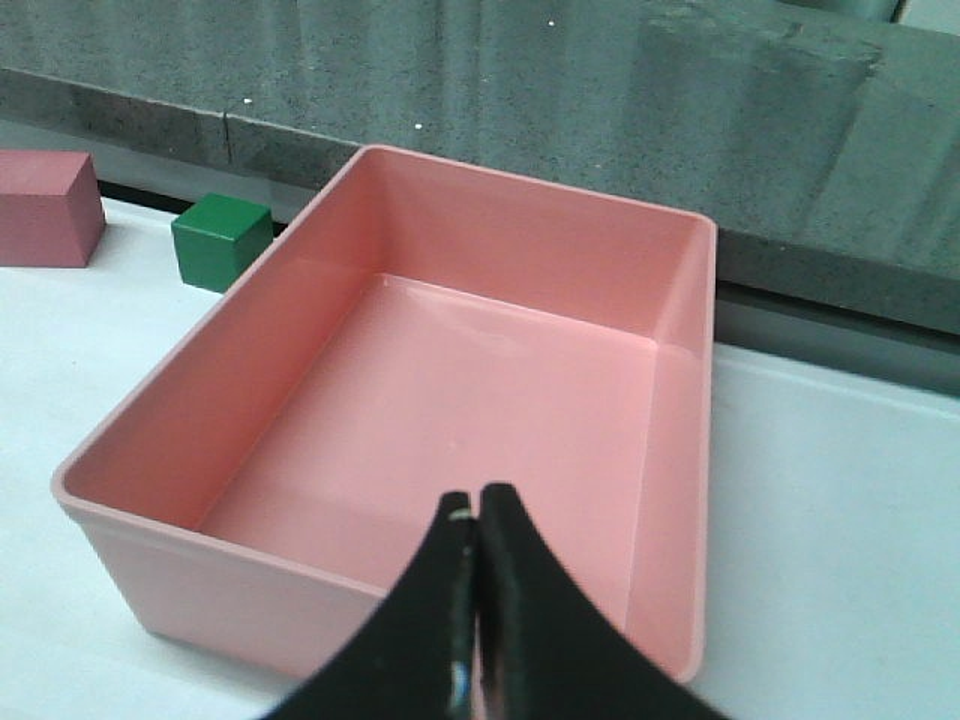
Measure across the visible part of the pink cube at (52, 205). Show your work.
Actual size ≈ 7.9 cm
Edges: (52, 152), (52, 266)
Apparent size = 266 - 152 = 114 px
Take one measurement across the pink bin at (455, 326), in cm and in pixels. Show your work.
Actual size ≈ 25.6 cm
Edges: (121, 404), (707, 423)
Apparent size = √((707 - 121)² + (423 - 404)²) = 586 px
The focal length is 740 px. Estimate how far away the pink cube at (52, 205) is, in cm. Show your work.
Depth = focal length × actual size / apparent size = 740 × 7.9 / 114 = 51.3 cm
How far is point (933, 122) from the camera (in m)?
0.689
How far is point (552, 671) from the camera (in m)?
0.067
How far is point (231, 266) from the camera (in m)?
0.509
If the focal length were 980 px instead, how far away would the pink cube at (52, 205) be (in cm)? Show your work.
Depth = focal length × actual size / apparent size = 980 × 7.9 / 114 = 67.9 cm
